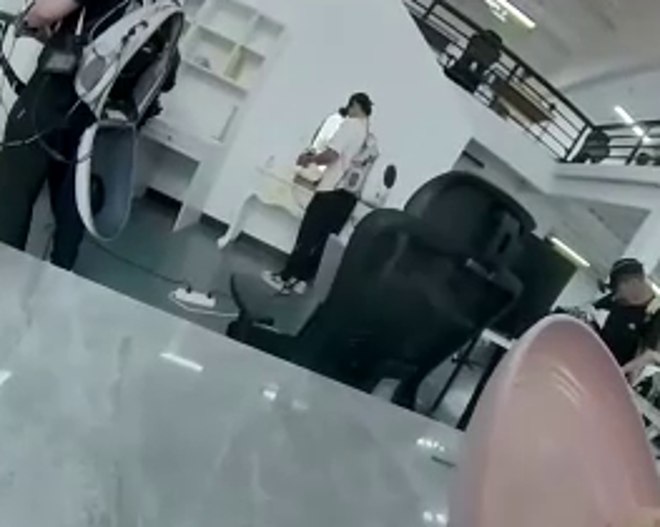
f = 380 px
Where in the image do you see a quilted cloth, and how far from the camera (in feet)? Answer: I can't find the quilted cloth in this picture.
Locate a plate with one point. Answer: column 548, row 442
